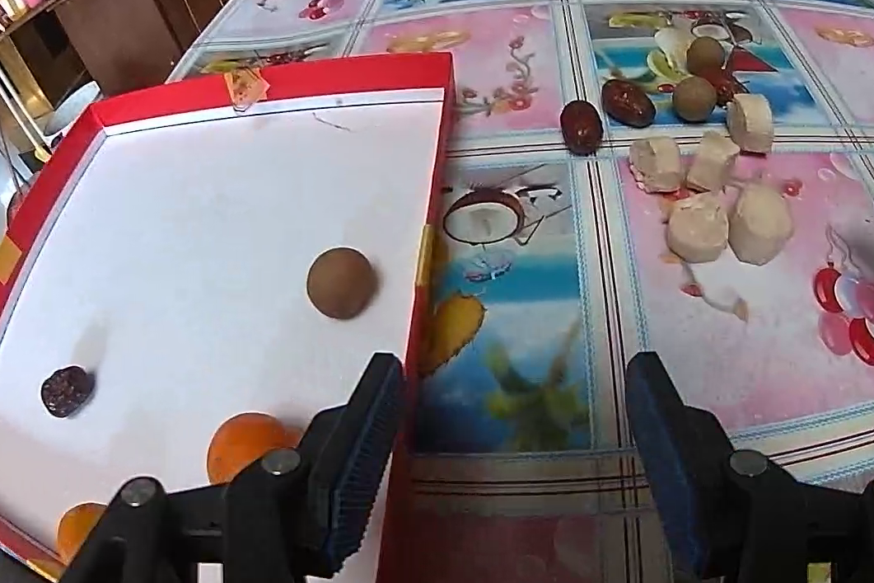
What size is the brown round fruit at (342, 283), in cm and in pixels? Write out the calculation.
Real size ~ 2.4 cm
Opposite edges: (315, 261), (367, 304)
Apparent size = sqrt((367 - 315)**2 + (304 - 261)**2) = 67 px
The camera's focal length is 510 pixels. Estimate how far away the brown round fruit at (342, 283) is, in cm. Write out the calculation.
Depth = focal length * real size / apparent size = 510 * 2.4 / 67 = 18.3 cm
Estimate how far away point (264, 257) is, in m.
0.197
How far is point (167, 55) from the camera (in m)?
1.198
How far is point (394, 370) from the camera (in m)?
0.110
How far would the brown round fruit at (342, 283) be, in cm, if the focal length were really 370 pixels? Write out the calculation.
Depth = focal length * real size / apparent size = 370 * 2.4 / 67 = 13.3 cm
